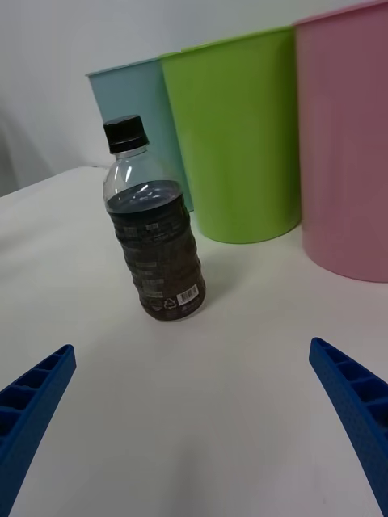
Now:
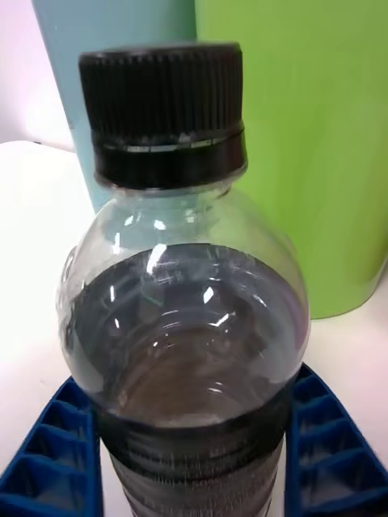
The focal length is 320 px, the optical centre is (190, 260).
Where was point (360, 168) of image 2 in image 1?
[245, 149]
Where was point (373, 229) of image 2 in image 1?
[266, 182]
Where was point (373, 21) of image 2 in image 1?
[226, 87]
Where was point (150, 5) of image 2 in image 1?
[148, 82]
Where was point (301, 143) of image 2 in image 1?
[213, 140]
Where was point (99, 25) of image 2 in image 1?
[124, 94]
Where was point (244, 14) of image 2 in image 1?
[178, 89]
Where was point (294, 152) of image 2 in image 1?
[212, 145]
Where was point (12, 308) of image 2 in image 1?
[82, 252]
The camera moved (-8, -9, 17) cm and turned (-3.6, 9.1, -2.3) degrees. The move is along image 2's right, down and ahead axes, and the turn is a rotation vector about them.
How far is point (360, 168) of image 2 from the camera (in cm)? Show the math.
In image 1: (245, 149)
Lens distortion: small
Without the rotation = (245, 149) rotated by (3.6, -9.1, 2.3) degrees = (199, 129)
Disparity in x = 199 - 360 = -161 px
Pixels from centre = 199 - 190 = 9 px
Depth = (focal length * move right - pixels from centre * move ahead) / disparity = (320 * (-8) - 9 * 17) / (-161) = (-2560 - 153) / (-161) = -2713 / (-161) = 16.9 cm
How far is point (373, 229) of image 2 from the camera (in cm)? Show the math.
In image 1: (266, 182)
Lens distortion: small
Without the rotation = (266, 182) rotated by (3.6, -9.1, 2.3) degrees = (218, 165)
Disparity in x = 218 - 373 = -155 px
Pixels from centre = 218 - 190 = 28 px
Depth = (focal length * move right - pixels from centre * move ahead) / disparity = (320 * (-8) - 28 * 17) / (-155) = (-2560 - 476) / (-155) = -3036 / (-155) = 19.6 cm
